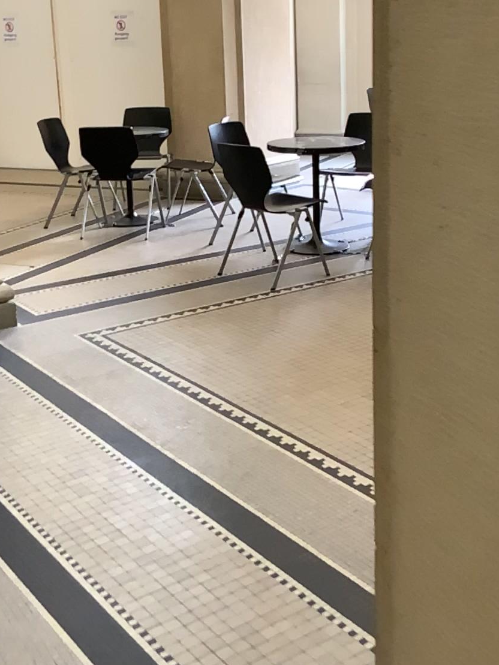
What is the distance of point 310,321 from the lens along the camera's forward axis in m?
4.73

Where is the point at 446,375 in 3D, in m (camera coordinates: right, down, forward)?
(0.20, 0.04, 0.97)

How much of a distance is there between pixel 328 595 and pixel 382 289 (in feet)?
5.24

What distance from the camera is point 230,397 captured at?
12.8 feet

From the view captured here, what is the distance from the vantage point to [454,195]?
0.91m

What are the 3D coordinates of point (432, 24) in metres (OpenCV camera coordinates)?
(0.18, -0.30, 0.90)

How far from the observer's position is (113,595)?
2.60m

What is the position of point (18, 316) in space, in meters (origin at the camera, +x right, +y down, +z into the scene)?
(-1.20, -0.09, 5.01)

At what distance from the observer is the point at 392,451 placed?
1.16m

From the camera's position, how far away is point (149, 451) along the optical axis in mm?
3460

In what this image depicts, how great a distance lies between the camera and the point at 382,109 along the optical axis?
3.62ft

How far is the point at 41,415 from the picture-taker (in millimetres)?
3804

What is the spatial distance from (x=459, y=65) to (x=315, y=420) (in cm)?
287

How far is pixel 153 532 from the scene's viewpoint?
291cm
